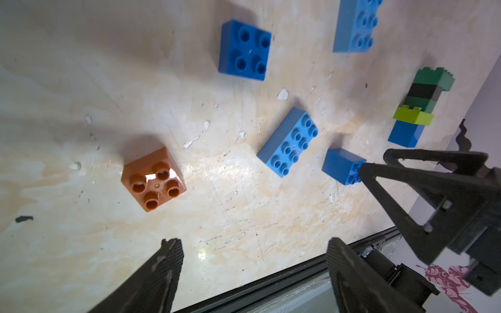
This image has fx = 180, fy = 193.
Do you know how far the fingertips are from the black rail? Round it. Don't use digits.
Twenty-six centimetres.
Which way and how far, horizontally and vertically, to line the fingers up with the brown square brick? Round it. Don't use digits.
Seven centimetres to the left; one centimetre up.
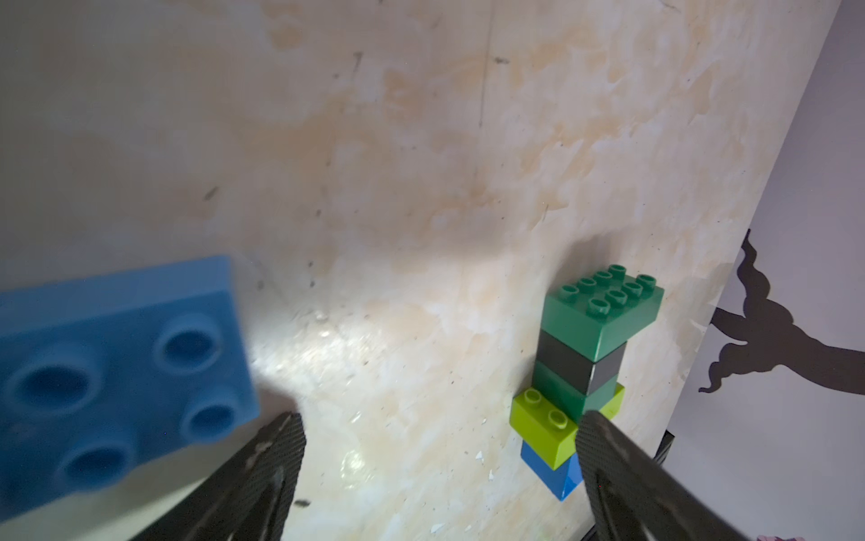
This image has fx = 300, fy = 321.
Do you know how far the fingertips are from the light blue brick? Round it. Don't use digits.
Eight centimetres.
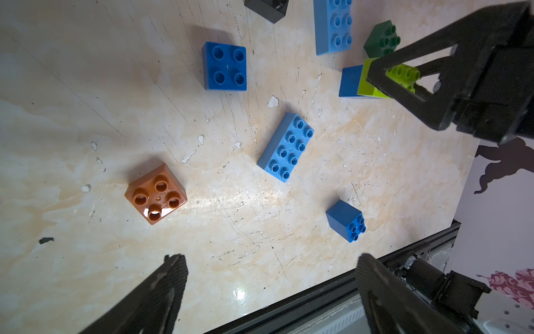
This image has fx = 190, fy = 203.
Do you know how far the fingertips are from the brown square at (156,195)? Round it. Don't use digits.
Ten centimetres.
